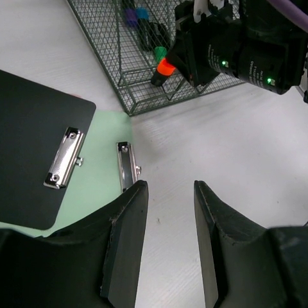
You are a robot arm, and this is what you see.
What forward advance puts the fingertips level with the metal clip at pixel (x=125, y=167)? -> 16.6 cm.
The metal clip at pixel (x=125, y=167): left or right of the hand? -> Left.
